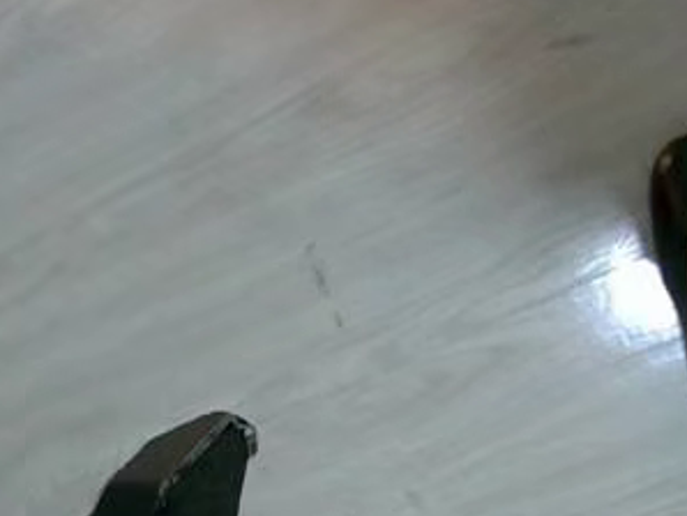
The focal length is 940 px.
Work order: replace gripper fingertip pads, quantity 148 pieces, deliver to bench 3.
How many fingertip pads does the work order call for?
The work order calls for 148 pieces.
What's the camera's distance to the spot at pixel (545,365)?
607 mm
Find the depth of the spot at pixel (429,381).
630 mm
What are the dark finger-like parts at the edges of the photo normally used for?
Gripping and picking up objects
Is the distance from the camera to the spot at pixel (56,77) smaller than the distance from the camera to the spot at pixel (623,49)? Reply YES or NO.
NO
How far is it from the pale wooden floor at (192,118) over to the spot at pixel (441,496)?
305 mm
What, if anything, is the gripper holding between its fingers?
The gripper isn't holding anything.
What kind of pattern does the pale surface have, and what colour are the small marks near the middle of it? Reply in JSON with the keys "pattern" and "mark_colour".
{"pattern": "streaky wood grain", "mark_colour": "dark grey"}
